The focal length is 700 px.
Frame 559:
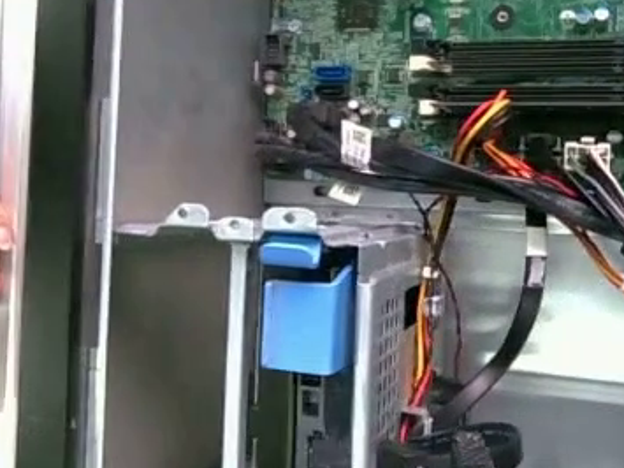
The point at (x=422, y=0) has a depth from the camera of 0.329 m.
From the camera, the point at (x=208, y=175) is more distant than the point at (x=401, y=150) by 0.051 m.
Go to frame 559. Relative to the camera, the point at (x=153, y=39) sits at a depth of 0.262 m.
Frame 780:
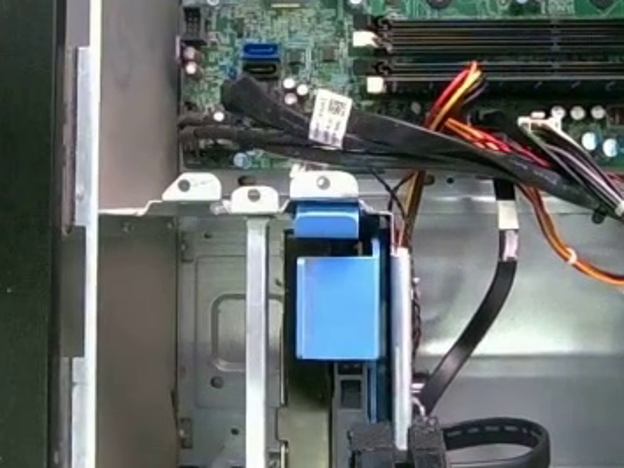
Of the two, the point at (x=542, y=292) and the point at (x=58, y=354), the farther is the point at (x=542, y=292).
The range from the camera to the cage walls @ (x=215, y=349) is 0.338 m.
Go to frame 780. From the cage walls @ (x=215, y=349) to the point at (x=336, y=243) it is 0.170 m.
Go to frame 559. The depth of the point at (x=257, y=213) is 0.365 m.
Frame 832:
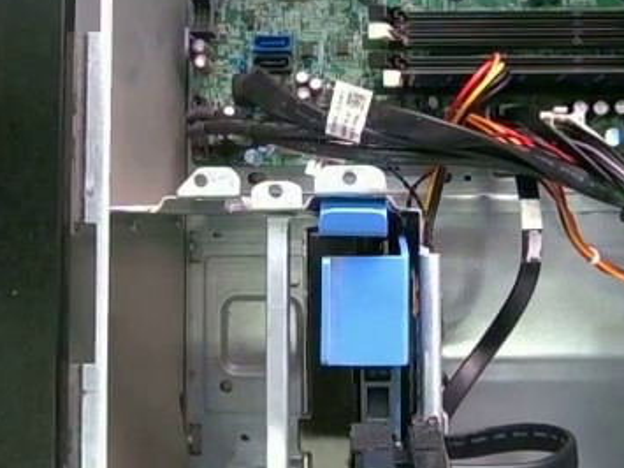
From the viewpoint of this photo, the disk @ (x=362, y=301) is 0.168 m away.
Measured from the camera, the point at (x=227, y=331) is 0.327 m away.
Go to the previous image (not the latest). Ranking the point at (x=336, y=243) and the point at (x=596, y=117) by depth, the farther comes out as the point at (x=596, y=117).
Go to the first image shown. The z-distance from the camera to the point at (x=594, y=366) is 0.325 m.
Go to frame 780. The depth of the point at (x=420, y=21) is 0.309 m.
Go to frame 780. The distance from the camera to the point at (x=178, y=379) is 0.338 m.
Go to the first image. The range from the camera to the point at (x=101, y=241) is 0.219 m.
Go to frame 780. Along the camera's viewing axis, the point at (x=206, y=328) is 0.338 m out.
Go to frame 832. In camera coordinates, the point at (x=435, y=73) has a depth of 0.282 m.
